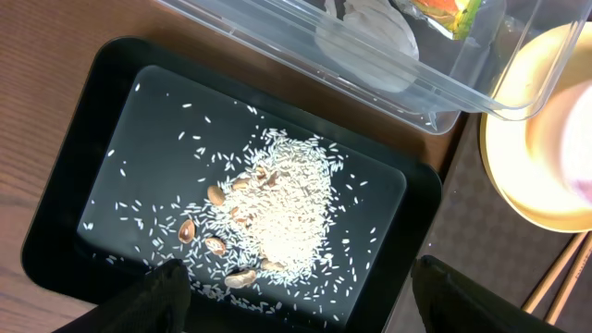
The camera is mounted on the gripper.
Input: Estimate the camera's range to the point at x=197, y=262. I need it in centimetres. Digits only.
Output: 25.7
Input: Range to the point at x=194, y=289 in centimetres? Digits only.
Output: 26.0
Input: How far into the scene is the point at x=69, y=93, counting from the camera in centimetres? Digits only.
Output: 23.7
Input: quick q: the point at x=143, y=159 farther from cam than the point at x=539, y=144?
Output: No.
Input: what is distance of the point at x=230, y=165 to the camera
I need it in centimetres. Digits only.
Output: 25.2
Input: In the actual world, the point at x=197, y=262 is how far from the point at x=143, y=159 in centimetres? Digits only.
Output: 9.7
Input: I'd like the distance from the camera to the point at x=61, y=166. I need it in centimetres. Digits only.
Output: 20.7
